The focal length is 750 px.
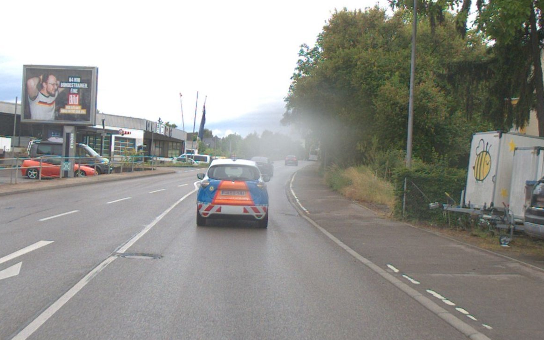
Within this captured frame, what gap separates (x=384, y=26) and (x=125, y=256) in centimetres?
3412

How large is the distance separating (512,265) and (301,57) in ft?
199

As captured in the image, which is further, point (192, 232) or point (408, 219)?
point (408, 219)

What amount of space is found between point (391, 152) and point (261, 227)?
18.8m

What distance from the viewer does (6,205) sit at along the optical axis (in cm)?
1949

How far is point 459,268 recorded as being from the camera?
11.3 m

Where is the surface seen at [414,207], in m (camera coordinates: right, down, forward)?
(3.98, 0.98, 21.31)

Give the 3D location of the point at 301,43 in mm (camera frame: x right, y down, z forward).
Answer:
(2819, -11620, 72579)

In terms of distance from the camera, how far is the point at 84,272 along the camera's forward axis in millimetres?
9631

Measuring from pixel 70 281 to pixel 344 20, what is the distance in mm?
38560

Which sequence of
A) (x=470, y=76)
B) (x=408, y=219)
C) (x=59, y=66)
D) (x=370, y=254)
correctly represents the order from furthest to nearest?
1. (x=59, y=66)
2. (x=470, y=76)
3. (x=408, y=219)
4. (x=370, y=254)

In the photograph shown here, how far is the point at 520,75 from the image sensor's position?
2612cm

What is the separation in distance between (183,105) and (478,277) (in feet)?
216

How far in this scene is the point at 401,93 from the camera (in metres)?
39.5

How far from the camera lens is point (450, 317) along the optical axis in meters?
7.75

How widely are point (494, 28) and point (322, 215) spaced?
22.1 ft

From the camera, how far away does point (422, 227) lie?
18266 mm

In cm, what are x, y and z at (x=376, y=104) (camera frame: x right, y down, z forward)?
(578, -346, 4200)

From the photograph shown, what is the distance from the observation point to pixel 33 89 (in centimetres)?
3753

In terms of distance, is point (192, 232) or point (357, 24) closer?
point (192, 232)

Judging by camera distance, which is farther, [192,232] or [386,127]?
[386,127]

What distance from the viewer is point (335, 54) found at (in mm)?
43714

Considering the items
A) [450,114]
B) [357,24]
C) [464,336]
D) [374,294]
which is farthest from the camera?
[357,24]
